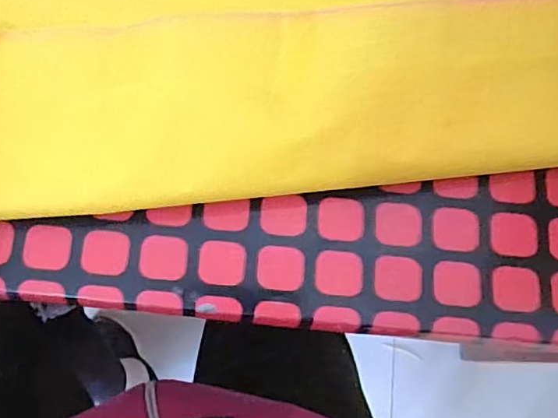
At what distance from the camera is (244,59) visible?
0.794ft

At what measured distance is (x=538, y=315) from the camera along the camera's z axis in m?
0.25

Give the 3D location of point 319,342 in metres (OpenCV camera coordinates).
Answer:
(0.034, 0.122, 0.495)

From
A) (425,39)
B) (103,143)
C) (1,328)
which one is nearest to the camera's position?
(103,143)

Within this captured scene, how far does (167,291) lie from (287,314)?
5.3 centimetres

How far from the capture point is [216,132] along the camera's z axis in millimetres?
229

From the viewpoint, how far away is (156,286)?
230 mm

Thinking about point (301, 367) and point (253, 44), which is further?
point (301, 367)

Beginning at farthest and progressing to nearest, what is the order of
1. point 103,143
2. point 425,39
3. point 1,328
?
point 1,328 > point 425,39 > point 103,143

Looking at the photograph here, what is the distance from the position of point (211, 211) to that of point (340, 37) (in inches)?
3.78

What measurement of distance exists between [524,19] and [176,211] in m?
0.18

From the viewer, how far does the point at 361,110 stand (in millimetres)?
237

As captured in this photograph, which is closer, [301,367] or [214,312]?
[214,312]

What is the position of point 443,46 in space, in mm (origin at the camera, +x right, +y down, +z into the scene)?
(69, -70, 254)

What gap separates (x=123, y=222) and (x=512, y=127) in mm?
175

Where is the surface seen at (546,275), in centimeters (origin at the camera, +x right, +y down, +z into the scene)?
(11.5, 3.0, 25.5)

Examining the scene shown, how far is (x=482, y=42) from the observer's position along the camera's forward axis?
0.26 metres

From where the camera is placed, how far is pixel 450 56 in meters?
0.25

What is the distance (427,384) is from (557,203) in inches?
31.33

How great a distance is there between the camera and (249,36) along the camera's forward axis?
0.25 meters

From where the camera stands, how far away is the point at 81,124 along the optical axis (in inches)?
8.89

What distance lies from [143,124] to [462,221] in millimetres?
148
